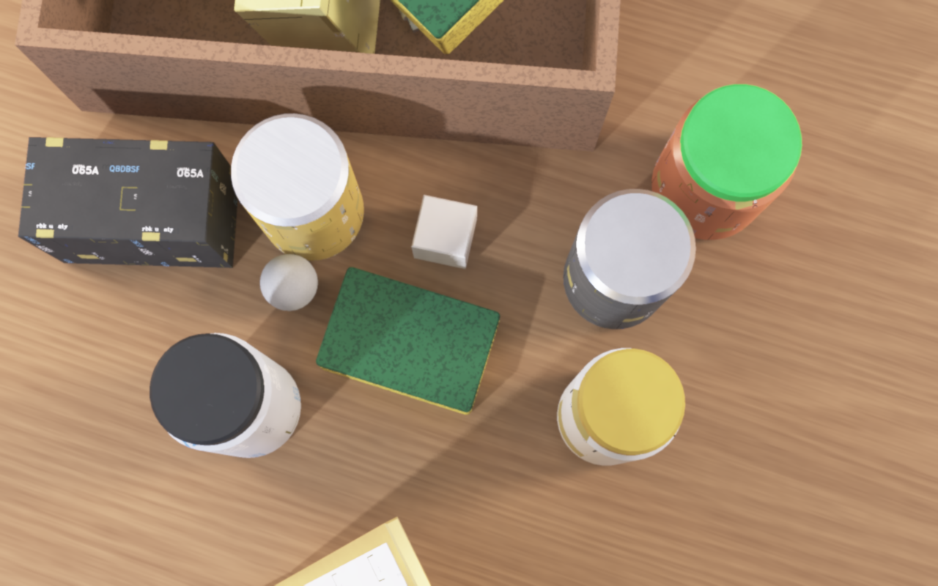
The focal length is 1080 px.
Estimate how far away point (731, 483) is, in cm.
75.2
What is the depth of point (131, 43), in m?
0.685
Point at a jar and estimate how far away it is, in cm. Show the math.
Position in the image: (223, 396)
Edge pixels: (216, 452), (235, 337)
Size in pixels = sqrt((235 - 216)^2 + (452 - 337)^2) = 117 px
True size: about 6.9 cm
Distance = focal length * true size / size in pixels = 1080 * 6.9 / 117 = 63.7 cm
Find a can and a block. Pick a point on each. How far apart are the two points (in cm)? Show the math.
Can: at (628, 258), depth: about 66.9 cm
Block: at (444, 231), depth: about 74.6 cm
Offset in the image plane: about 11.7 cm
Depth offset = 74.6 - 66.9 = 7.7 cm
Total distance = sqrt(offset in the image plane^2 + depth offset^2) = sqrt(11.7^2 + 7.7^2) = 14.0 cm
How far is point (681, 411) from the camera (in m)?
0.628
